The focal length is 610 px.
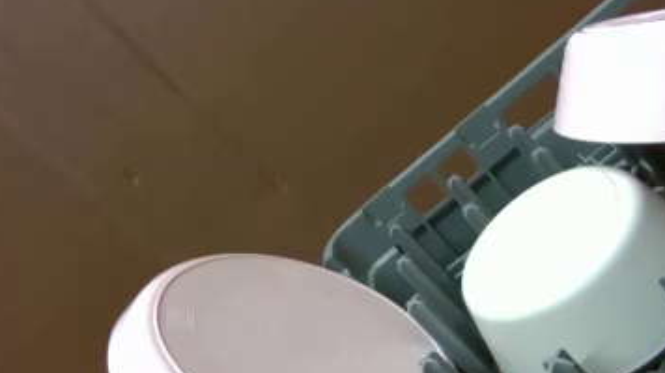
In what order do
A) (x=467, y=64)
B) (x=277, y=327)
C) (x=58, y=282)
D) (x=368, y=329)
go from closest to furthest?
(x=277, y=327) < (x=368, y=329) < (x=467, y=64) < (x=58, y=282)

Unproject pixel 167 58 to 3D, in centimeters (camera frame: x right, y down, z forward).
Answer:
(-15.4, -11.9, 58.9)

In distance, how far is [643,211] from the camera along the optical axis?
244 millimetres

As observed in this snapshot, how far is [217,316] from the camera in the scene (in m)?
0.292

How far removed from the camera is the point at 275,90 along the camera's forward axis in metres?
0.594

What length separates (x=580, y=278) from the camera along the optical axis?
0.780ft

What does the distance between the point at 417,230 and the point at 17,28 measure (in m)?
0.417

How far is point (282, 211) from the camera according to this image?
2.078 ft

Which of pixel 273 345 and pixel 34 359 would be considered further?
pixel 34 359

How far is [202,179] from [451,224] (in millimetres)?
272

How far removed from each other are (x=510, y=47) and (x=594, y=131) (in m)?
0.321

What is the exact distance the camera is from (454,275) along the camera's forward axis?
18.50 inches

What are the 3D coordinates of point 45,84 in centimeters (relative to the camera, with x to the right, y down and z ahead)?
(-27.3, -9.6, 60.3)

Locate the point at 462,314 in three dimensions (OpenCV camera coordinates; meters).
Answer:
(0.083, 0.082, 0.377)

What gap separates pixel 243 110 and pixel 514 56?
0.265m

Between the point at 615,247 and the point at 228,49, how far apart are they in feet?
1.422

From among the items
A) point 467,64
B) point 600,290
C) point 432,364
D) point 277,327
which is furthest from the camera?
point 467,64

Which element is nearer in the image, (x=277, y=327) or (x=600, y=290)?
(x=600, y=290)

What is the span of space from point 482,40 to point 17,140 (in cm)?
46.5

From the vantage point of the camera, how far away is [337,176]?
61.9 cm

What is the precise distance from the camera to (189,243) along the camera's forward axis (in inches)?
25.57

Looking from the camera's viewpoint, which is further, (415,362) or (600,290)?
(415,362)

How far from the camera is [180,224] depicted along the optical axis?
2.108ft
